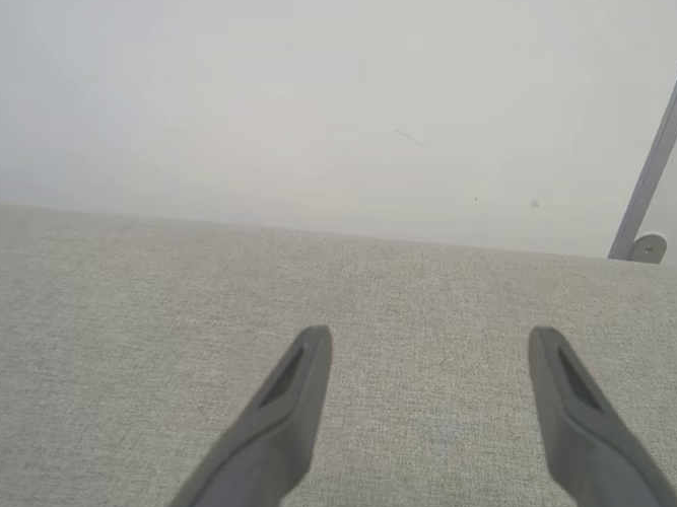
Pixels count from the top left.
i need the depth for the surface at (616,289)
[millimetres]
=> roughly 314 millimetres
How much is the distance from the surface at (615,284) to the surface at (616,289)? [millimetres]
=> roughly 6 millimetres
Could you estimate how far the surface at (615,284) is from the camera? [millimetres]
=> roughly 318 millimetres
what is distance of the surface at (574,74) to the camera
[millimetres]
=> roughly 438 millimetres
